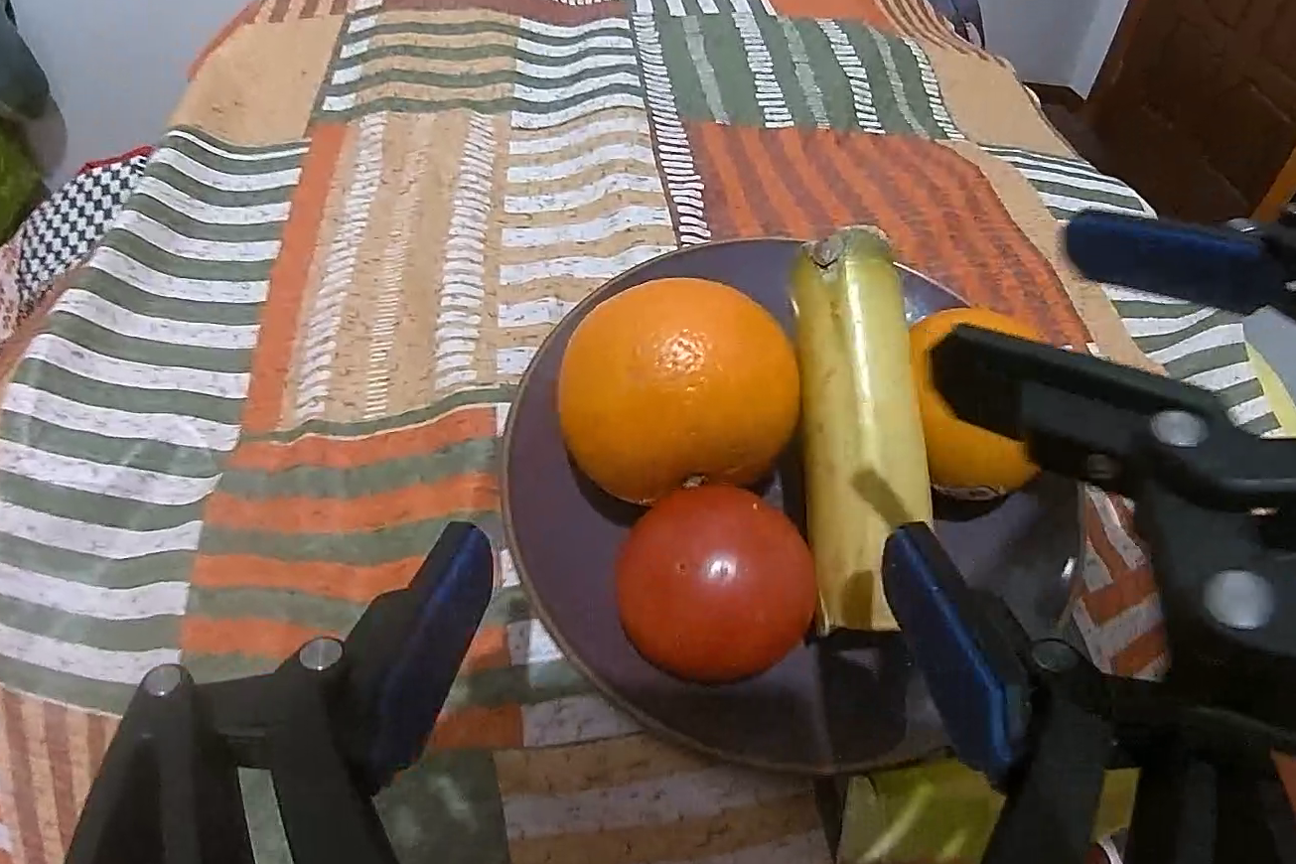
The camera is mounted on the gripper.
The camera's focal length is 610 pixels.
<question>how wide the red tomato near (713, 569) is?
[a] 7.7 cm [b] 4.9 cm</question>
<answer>[b] 4.9 cm</answer>
